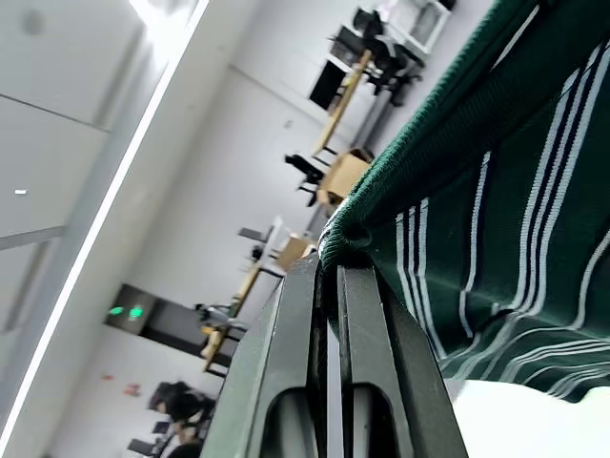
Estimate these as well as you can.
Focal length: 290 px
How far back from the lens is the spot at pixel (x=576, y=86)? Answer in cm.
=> Maybe 8.9 centimetres.
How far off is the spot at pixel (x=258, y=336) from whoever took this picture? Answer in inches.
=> Its depth is about 2.5 inches.
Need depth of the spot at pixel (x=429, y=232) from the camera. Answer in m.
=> Roughly 0.099 metres from the viewpoint.
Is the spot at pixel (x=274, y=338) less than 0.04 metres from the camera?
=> No
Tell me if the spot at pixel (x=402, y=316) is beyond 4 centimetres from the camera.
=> Yes
